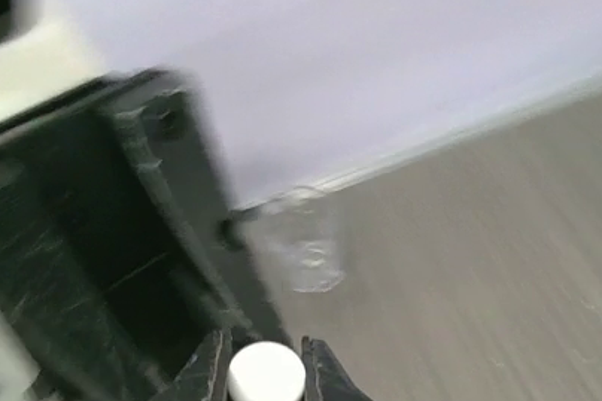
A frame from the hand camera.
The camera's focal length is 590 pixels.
Q1. If I'm looking through this camera, how far away is the white cap located at (267, 370) (centimetres)?
A1. Approximately 11.1 centimeters.

